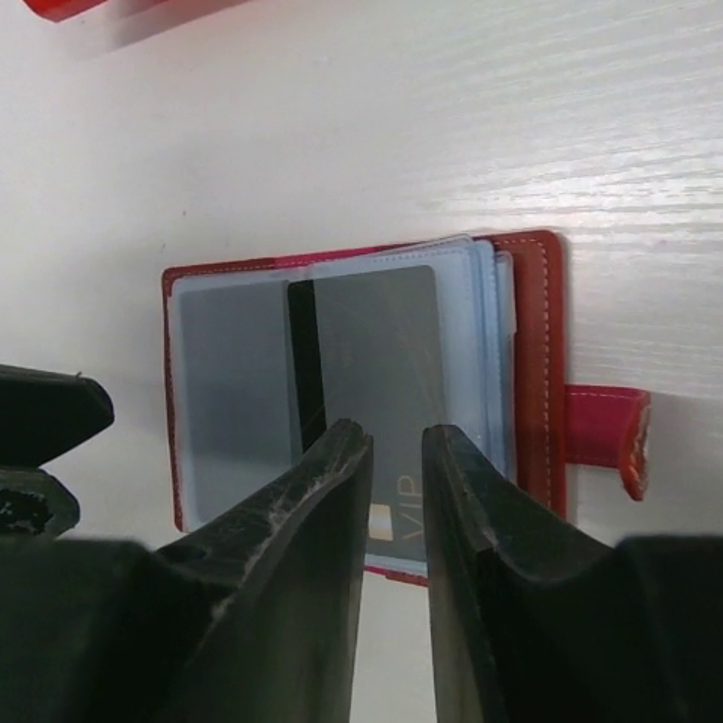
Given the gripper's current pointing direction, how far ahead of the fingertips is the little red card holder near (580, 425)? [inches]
0.6in
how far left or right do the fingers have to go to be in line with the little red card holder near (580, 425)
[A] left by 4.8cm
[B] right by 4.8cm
B
